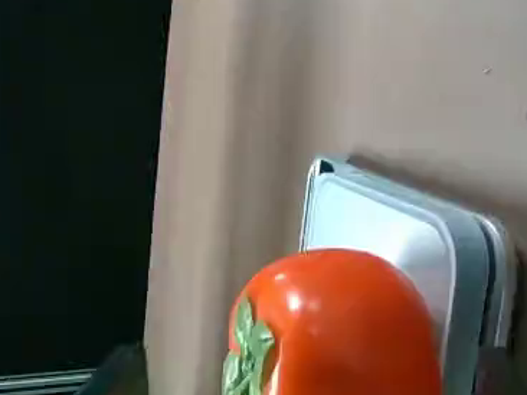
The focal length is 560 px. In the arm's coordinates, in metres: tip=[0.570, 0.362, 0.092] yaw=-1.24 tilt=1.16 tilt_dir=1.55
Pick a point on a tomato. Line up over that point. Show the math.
Tomato: at (334, 374)
Where the gripper would land: (356, 347)
Gap right in the image ~ -0.003 m
Gap up in the image ~ -0.008 m
Image right, in the arm's axes = (cos(yaw), sin(yaw)) = (cos(-1.24), sin(-1.24)) = (0.325, -0.946)
Image up, in the arm's axes = (-sin(yaw), cos(yaw)) = (0.946, 0.325)
Move = gap right * image right + gap up * image up = -0.003 * (0.325, -0.946) + (-0.008) * (0.946, 0.325) = (-0.009, 0.000) m
Target = tip + move = (0.570, 0.362) + (-0.009, 0.000) = (0.561, 0.362) m
Length of the move = sqrt((-0.009)**2 + 0.000**2) = 0.009 m
Lined up before moving (within 0.02 m)? 0.009 < 0.02, so yes
